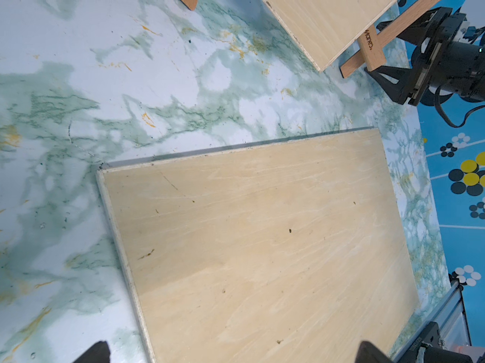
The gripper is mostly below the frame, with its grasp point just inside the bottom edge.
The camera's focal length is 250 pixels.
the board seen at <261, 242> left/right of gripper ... right
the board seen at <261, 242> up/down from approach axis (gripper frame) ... 5 centimeters down
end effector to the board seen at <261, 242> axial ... 15 centimeters
